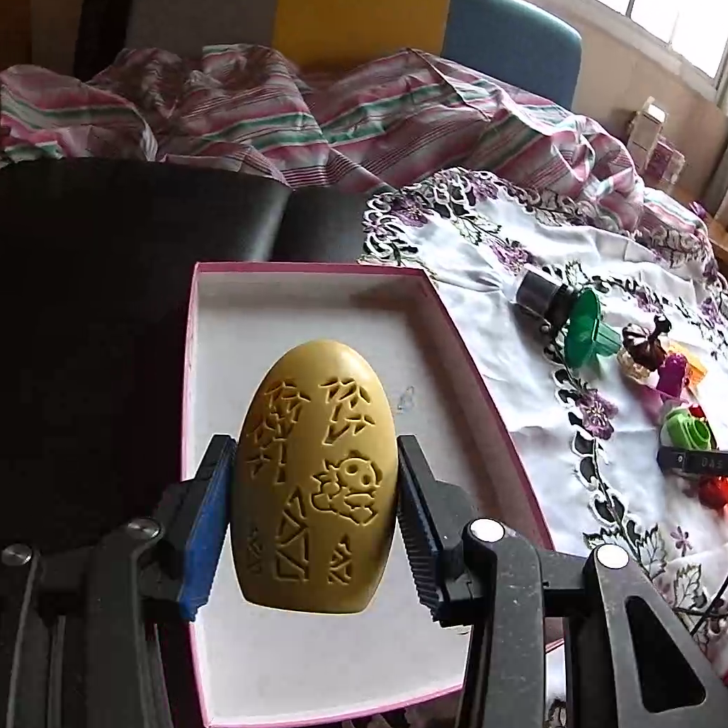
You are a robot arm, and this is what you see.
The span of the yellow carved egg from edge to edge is 40 millimeters.
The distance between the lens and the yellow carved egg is 96 millimeters.
